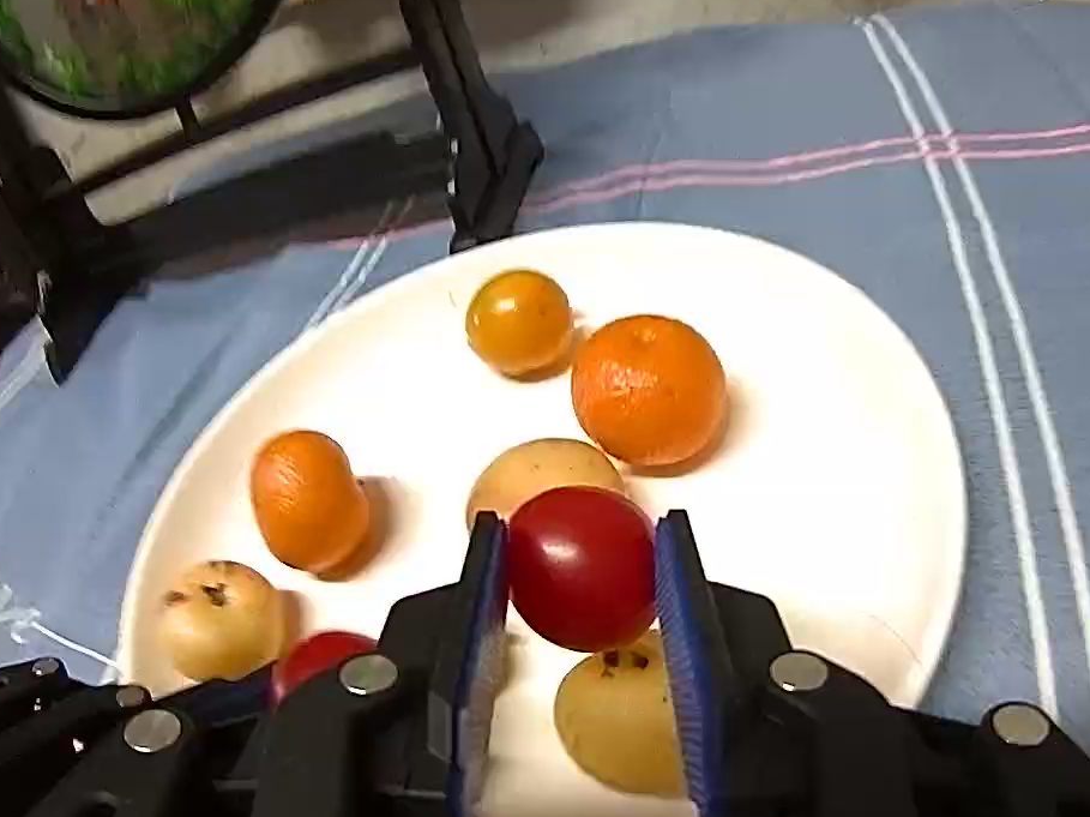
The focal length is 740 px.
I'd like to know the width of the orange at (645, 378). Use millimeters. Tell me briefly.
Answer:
Measured across, the orange at (645, 378) comes to 45 millimeters.
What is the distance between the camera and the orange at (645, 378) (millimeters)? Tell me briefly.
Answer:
The orange at (645, 378) is at a depth of 205 millimeters.
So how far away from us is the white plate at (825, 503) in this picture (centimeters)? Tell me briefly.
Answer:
The white plate at (825, 503) is at a depth of 19.0 centimeters.
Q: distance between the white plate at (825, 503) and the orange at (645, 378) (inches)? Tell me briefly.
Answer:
The distance of the white plate at (825, 503) from the orange at (645, 378) is about 2.4 inches.
